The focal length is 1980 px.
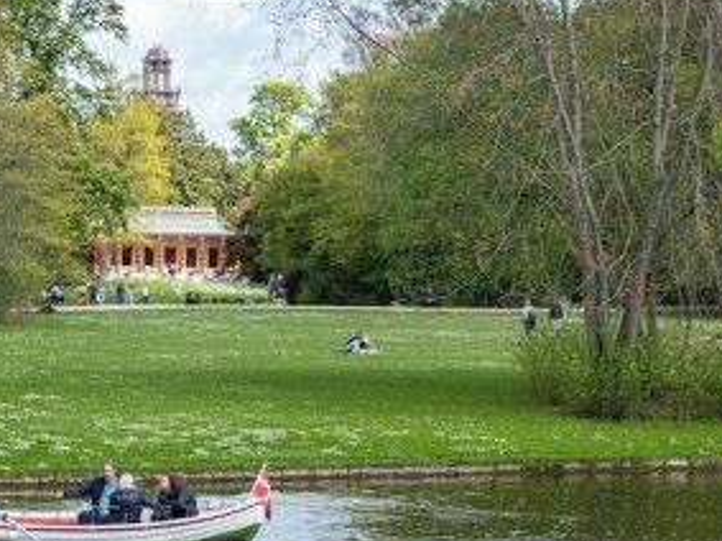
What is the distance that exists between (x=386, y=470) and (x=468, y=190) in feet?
42.4

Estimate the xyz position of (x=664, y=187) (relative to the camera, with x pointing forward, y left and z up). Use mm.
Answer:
(44613, -6729, 1830)

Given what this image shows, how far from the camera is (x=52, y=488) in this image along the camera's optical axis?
3587 centimetres

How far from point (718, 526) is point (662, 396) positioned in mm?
14380

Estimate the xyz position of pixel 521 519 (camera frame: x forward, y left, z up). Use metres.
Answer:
(33.20, -2.69, -4.17)

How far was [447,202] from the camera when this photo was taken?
2028 inches

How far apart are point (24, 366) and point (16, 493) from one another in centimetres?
2499

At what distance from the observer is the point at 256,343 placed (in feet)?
251

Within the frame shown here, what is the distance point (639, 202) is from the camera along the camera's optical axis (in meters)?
48.3

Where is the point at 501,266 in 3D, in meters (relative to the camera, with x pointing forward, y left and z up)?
(50.40, -3.54, 0.09)

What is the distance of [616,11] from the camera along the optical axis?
162 feet

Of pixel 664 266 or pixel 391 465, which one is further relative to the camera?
pixel 664 266

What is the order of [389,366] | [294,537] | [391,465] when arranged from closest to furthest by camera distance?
[294,537] → [391,465] → [389,366]

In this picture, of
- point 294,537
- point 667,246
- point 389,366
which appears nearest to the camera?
point 294,537

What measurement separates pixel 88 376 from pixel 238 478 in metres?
19.1

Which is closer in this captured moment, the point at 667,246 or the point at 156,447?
the point at 156,447

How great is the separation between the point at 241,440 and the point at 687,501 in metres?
9.90

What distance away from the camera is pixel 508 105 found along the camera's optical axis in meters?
46.9

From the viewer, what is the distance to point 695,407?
47.5 m

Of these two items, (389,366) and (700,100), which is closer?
(700,100)

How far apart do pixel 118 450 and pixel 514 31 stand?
16466mm

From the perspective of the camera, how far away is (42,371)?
5764 cm

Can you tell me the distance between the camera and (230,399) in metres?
49.4
